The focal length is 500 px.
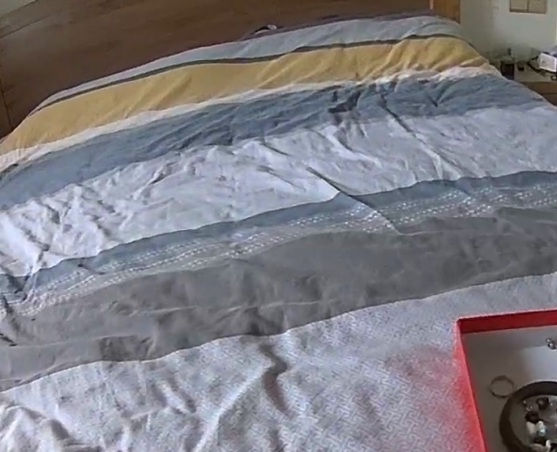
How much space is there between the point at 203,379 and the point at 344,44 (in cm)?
126.3

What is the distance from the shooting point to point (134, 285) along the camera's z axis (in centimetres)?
56.6

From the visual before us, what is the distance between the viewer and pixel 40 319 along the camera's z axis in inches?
21.73

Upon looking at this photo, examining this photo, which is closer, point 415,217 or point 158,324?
point 158,324

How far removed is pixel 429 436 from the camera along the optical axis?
30.6cm

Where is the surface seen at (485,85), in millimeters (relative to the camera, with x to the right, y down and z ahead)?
(482, -370, 1133)

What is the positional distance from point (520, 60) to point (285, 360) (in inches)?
73.90

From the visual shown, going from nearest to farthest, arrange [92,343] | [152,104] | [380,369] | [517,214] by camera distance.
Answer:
[380,369] < [92,343] < [517,214] < [152,104]

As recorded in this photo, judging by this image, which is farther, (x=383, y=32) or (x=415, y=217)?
(x=383, y=32)

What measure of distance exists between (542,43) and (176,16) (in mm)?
1450

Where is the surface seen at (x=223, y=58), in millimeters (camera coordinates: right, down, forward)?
(-185, -507, 1450)

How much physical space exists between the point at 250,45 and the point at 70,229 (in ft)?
3.110

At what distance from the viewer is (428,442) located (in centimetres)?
30.1

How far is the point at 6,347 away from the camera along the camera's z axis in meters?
0.518

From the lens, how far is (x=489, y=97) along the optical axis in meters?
1.034

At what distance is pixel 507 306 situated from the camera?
0.400m

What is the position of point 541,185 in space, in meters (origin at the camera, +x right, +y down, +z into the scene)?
(0.353, -0.069, 0.620)

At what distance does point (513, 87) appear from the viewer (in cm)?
110.0

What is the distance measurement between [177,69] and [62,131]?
0.373m

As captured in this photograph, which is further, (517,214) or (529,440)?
(517,214)

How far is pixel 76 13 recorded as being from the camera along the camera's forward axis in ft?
5.338

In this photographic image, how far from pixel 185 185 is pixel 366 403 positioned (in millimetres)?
557

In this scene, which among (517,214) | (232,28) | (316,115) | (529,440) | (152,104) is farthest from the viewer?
(232,28)
